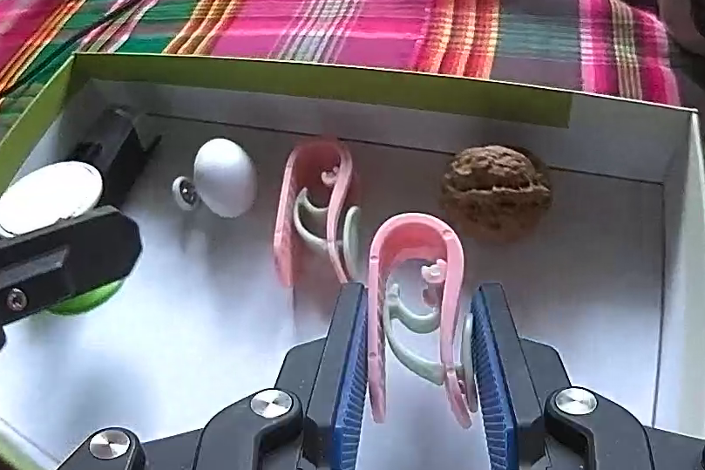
If I crop a thin strip at a time from the right side, which of the walnut at (494,196) or the pink clip at (320,165) stays in the picture longer?
=> the pink clip
If I nudge the walnut at (494,196) closer to the pink clip at (320,165), which way does it travel in the photo, left or right?
=> left
